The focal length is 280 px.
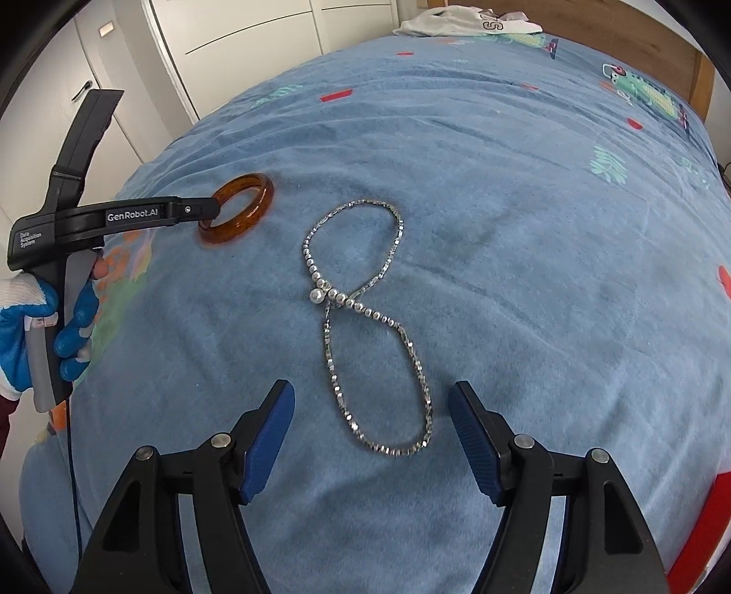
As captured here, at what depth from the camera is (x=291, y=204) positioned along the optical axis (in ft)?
0.633

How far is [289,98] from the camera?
33.4cm

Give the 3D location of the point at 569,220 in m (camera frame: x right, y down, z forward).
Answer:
(0.137, -0.063, 0.153)

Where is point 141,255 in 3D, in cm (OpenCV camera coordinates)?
(-24.2, -6.0, 21.9)

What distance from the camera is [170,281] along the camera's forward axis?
0.605 feet

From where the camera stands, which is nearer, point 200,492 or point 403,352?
point 200,492

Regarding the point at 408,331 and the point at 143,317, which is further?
the point at 143,317

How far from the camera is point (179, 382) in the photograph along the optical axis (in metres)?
0.146

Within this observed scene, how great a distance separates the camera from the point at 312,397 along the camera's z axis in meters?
0.127

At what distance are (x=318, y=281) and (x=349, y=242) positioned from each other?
0.032 m

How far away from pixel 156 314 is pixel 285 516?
0.173 metres

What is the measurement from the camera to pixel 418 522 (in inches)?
3.64

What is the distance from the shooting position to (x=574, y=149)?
200 mm

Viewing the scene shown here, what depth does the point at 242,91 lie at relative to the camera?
0.794m

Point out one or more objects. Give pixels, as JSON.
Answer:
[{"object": "silver necklace", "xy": [365, 320]}]

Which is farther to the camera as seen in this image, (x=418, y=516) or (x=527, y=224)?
(x=527, y=224)

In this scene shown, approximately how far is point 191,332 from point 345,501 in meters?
0.140

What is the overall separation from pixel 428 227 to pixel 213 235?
0.163 m
